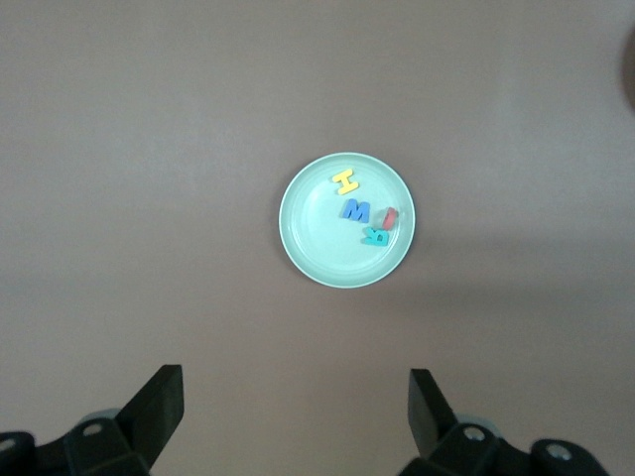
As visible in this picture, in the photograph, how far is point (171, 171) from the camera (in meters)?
0.58

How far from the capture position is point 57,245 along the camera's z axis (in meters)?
0.59

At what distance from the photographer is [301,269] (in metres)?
0.58

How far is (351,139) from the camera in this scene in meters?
0.58

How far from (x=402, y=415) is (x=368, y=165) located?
408 millimetres

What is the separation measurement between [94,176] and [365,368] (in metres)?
0.52

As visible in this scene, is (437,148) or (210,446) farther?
(210,446)

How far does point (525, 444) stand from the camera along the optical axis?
2.088ft

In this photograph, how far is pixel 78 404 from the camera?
2.050ft

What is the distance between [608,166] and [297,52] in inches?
19.81

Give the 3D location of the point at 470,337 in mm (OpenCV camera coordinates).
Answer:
(241, 153, 615)

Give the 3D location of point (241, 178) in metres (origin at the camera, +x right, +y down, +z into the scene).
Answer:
(-0.120, -0.098, 0.584)

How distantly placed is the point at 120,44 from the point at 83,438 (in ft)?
2.02

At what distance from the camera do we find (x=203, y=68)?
1.855 ft

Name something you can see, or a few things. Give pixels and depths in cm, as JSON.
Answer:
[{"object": "mint plate", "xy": [317, 249], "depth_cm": 59.3}]

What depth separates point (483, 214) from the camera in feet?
1.94

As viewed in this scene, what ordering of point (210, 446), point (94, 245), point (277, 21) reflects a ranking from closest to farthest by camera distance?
point (277, 21), point (94, 245), point (210, 446)

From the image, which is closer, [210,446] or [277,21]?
[277,21]
